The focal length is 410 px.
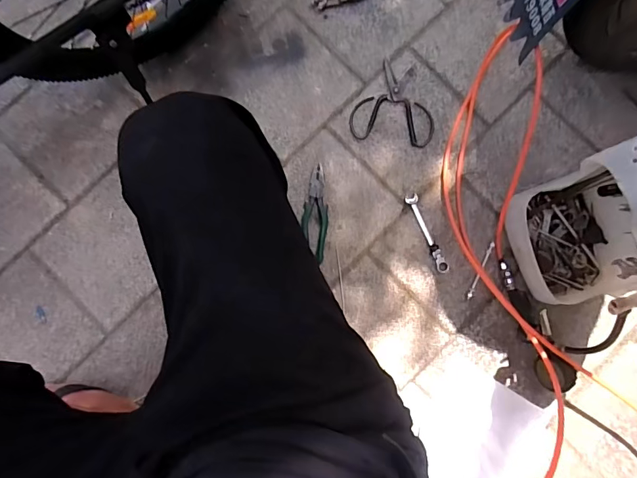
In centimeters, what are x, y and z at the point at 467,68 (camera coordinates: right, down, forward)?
(31.9, -36.5, 88.0)

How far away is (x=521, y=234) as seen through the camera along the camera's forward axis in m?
0.77

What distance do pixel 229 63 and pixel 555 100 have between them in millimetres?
701

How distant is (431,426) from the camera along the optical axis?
813 mm

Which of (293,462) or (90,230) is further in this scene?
(90,230)

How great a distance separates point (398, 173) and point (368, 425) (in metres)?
0.59

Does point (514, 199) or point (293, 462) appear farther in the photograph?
point (514, 199)

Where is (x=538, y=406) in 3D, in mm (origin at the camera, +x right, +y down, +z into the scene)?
(435, 331, 810)

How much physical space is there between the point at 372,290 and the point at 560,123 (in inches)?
21.12

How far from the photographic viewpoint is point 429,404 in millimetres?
824

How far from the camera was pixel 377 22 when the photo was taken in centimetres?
88.7

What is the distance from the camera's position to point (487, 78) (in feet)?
2.87

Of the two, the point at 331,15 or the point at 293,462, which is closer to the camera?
the point at 293,462

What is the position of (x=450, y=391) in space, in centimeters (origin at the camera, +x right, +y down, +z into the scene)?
(26.5, 30.7, 82.7)

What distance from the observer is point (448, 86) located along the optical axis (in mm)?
881

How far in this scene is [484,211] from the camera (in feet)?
2.83

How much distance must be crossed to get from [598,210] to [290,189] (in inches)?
24.27

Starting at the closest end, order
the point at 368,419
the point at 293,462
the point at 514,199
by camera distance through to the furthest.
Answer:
the point at 293,462
the point at 368,419
the point at 514,199

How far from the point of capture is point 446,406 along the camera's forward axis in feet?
2.69

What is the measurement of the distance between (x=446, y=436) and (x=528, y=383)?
0.20 meters

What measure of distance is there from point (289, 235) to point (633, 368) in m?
0.81

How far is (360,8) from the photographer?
0.89 meters

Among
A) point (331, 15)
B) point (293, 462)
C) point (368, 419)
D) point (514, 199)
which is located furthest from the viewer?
point (331, 15)
